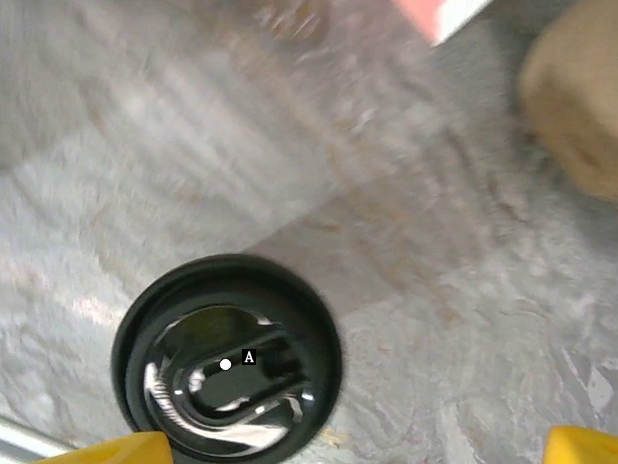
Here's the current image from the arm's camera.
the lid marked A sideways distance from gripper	left 4.7 centimeters
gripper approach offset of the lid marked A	6.6 centimeters
